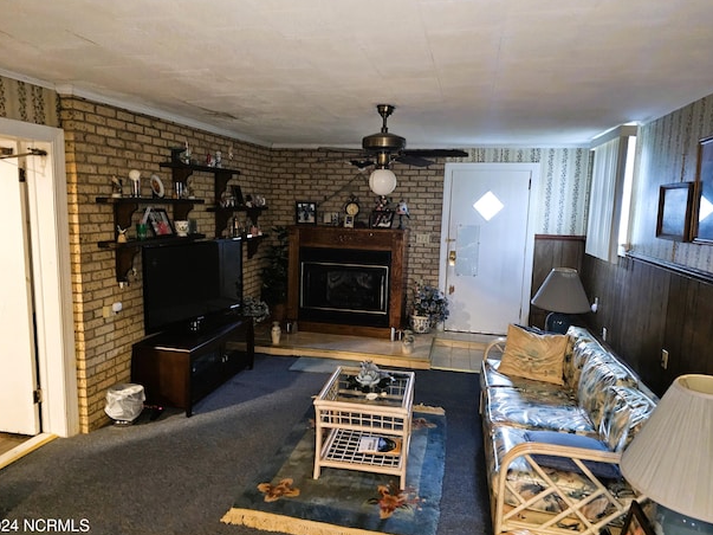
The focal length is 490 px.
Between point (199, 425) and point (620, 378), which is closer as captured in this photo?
point (620, 378)

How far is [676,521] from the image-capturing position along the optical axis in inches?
59.0

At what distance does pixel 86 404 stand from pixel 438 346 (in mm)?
3678

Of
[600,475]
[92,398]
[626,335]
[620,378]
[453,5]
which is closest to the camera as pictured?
[453,5]

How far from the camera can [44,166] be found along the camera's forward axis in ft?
10.4

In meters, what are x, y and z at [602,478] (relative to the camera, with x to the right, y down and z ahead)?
(1.16, 1.00, 2.34)

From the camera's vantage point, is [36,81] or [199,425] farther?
[199,425]

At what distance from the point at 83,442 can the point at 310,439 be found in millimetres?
1567

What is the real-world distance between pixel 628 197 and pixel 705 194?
1345 mm

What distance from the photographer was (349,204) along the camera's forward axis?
6160 millimetres

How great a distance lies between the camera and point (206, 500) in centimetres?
277

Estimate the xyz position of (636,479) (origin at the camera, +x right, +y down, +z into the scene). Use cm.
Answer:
(84, 64, 149)

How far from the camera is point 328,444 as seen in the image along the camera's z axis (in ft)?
10.2

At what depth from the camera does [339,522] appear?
2.57m

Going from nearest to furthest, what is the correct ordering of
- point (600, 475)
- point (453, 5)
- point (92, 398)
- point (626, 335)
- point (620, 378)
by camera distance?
point (453, 5) < point (600, 475) < point (620, 378) < point (92, 398) < point (626, 335)

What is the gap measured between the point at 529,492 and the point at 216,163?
13.0 ft

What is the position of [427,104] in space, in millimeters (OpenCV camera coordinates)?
(505, -1158, 3497)

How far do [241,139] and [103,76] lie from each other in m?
2.73

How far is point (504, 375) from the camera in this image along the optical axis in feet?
12.5

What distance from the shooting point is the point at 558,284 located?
4.01 m

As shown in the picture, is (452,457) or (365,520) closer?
(365,520)

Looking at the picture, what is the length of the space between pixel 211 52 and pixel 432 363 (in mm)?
3790

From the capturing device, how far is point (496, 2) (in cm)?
171
